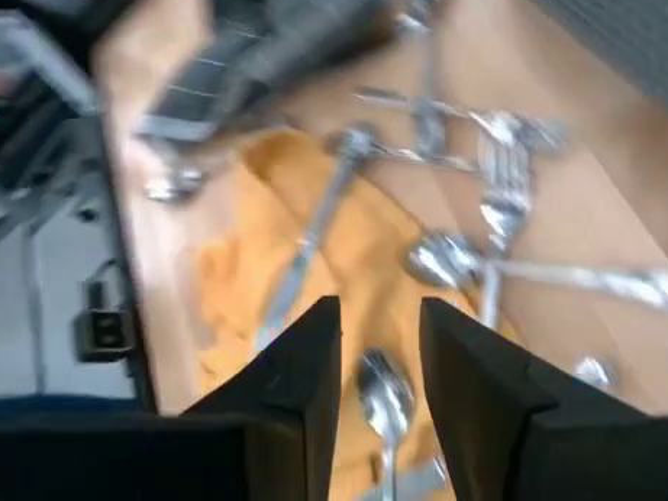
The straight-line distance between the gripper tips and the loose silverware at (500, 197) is 0.228 m.
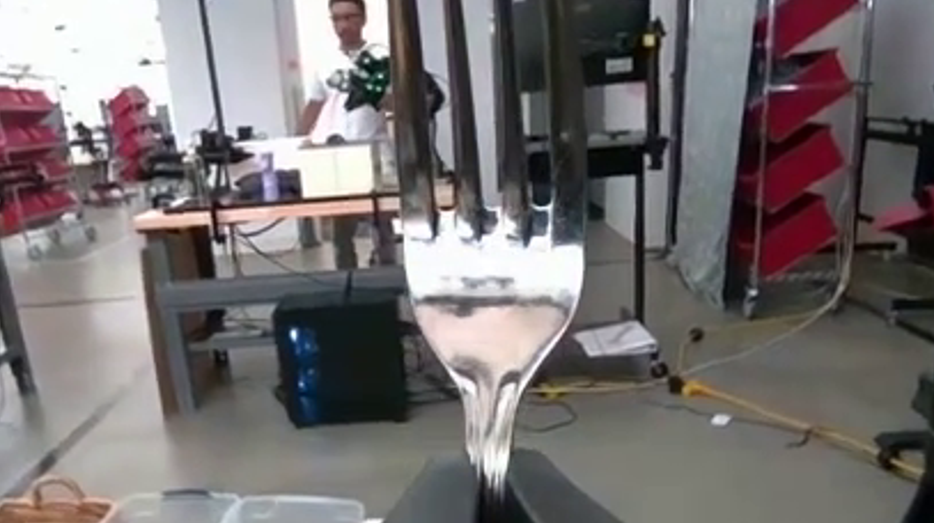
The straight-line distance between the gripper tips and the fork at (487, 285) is 0.027 m.
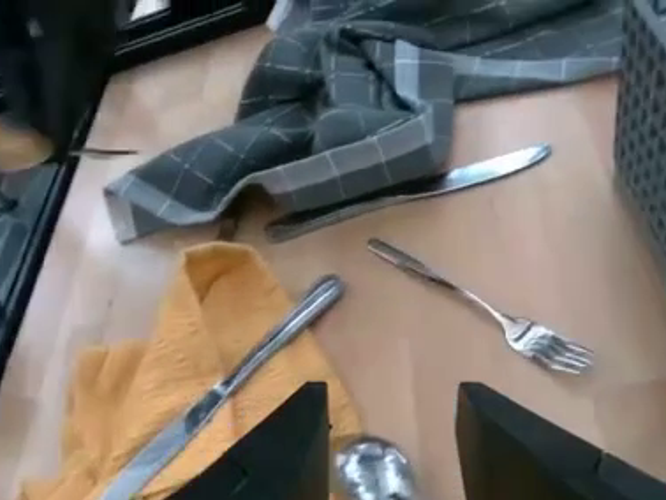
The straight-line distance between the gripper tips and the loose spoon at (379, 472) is 0.206 m.
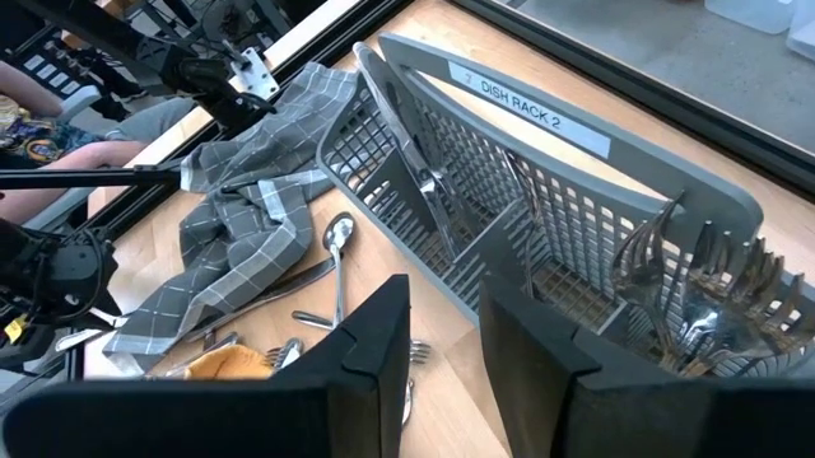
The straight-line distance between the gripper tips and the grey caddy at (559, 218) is 0.175 m.
